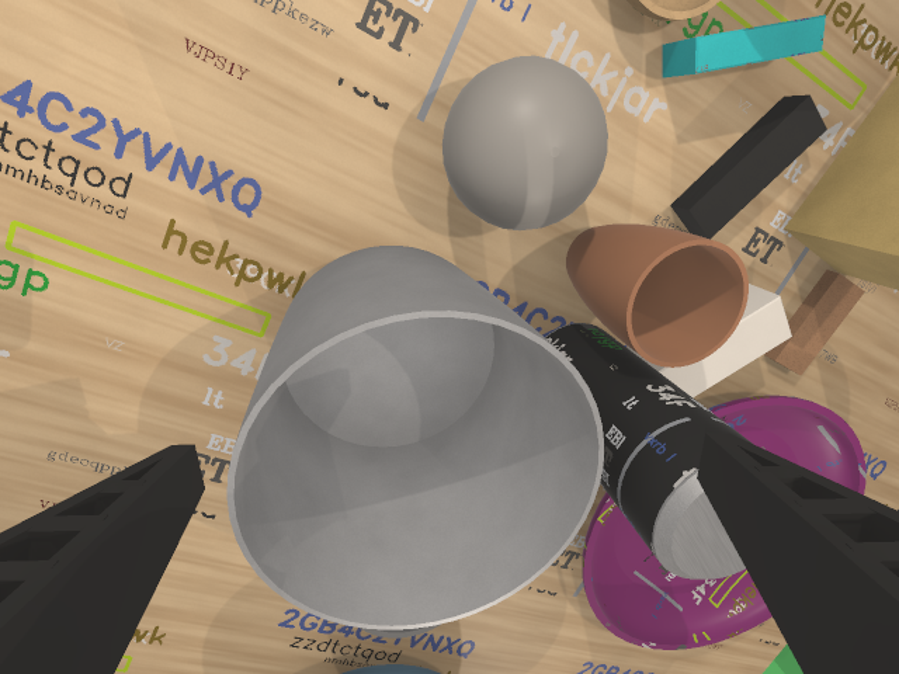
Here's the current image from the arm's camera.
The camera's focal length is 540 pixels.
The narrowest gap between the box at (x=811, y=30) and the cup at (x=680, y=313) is 66 mm.
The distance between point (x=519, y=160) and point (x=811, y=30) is 157 mm.
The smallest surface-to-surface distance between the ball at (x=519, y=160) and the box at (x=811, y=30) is 51 mm.
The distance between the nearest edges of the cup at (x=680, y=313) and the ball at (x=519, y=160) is 22 mm.
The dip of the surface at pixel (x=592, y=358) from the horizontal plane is 90 deg.
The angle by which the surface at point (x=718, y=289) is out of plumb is 1 deg.
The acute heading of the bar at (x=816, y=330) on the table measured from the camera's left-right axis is 61 deg.
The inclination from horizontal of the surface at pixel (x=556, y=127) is 13 deg.
